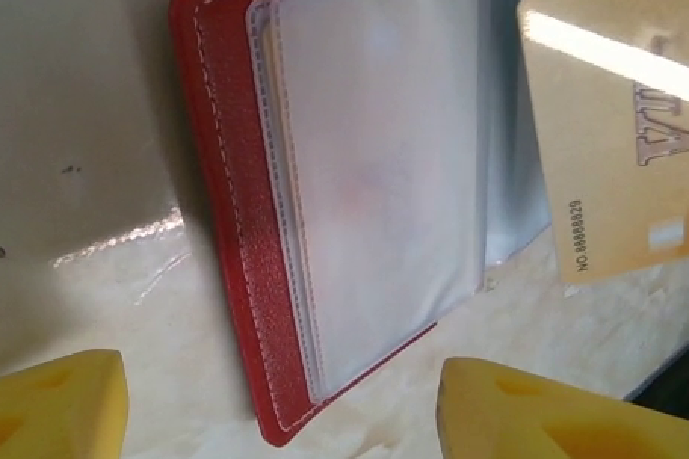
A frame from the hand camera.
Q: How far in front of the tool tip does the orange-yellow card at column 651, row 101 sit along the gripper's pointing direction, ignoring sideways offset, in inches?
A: 2.2
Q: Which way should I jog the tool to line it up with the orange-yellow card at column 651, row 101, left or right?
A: right
